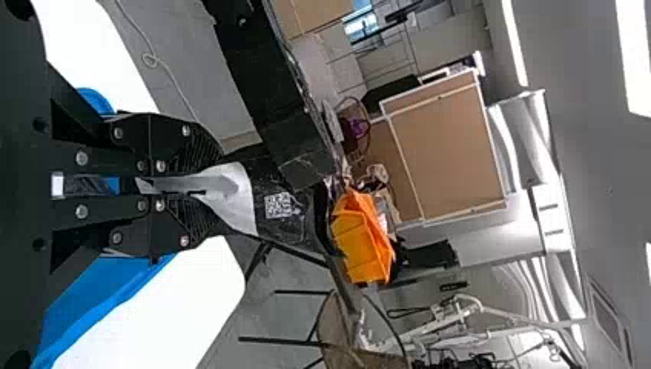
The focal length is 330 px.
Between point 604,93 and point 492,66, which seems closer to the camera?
point 604,93

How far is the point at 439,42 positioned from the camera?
5170mm

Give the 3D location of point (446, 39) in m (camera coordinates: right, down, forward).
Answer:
(1.797, -2.232, 5.139)

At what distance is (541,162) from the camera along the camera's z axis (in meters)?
3.72

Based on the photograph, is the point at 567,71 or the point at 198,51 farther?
the point at 567,71

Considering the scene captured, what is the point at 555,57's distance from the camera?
3246 mm

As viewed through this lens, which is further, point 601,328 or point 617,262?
point 601,328

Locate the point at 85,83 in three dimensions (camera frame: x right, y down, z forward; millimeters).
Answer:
(-361, -146, 486)

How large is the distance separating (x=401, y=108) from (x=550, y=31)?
1628 mm

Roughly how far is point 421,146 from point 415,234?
208.2 centimetres

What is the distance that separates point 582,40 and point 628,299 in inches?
100.32

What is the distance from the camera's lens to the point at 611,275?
3.48 meters

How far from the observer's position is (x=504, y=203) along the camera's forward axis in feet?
10.79

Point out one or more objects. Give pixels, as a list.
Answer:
- held pouch (274, 203)

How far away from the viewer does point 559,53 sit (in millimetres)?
3139

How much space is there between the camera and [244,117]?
2599 mm

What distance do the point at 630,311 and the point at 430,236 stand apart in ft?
7.45

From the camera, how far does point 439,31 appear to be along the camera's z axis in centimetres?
512.5
